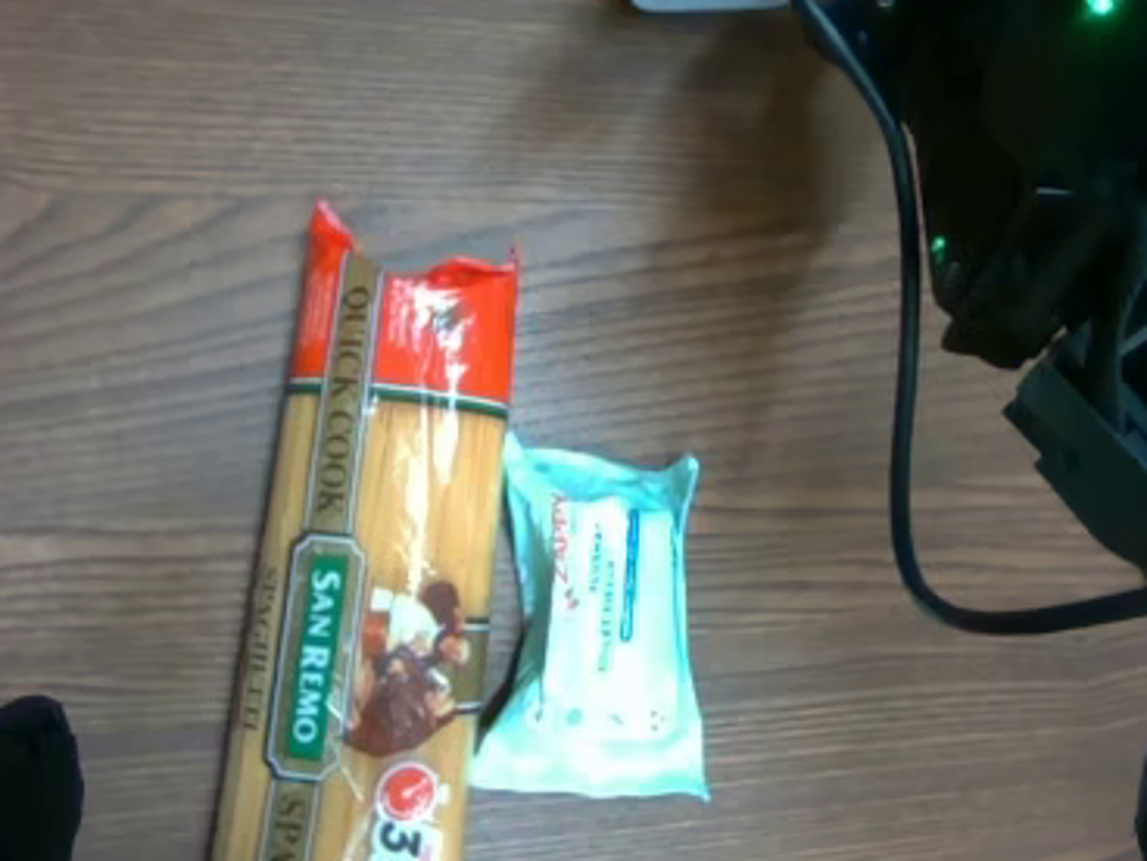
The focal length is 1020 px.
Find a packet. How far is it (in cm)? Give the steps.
Location: (593, 734)
Endpoints: (589, 794), (619, 465)
Apparent size = sqrt((619 - 589)^2 + (794 - 465)^2) = 330 px
Actual size: about 12.3 cm
Distance from the camera = focal length * actual size / apparent size = 1020 * 12.3 / 330 = 38.0 cm
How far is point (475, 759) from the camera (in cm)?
35.6
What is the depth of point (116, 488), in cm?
36.1
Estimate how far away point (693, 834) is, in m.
0.40
